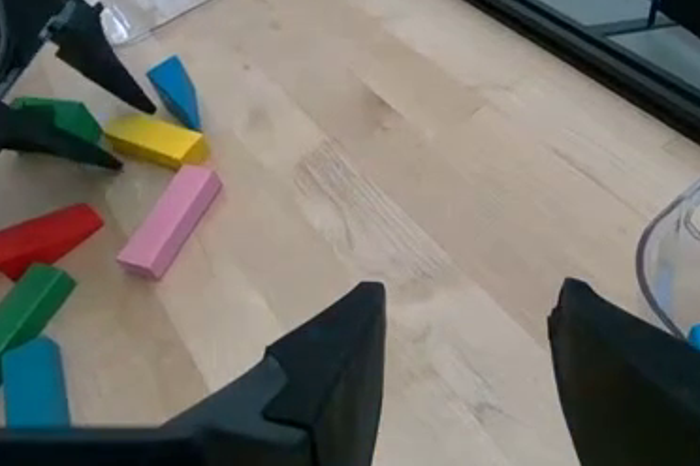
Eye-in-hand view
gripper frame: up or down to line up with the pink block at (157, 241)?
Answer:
down
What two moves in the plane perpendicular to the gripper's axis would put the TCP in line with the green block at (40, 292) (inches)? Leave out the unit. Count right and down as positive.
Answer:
[-8.9, 4.5]
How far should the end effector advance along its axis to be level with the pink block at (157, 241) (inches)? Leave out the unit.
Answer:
8.9
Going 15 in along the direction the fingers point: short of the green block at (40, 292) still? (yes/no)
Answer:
No
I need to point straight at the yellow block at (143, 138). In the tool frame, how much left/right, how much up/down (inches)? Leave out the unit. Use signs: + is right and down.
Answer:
[-7.7, 2.0]
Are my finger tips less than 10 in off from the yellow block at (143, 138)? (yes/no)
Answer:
No
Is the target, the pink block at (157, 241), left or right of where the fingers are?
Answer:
left
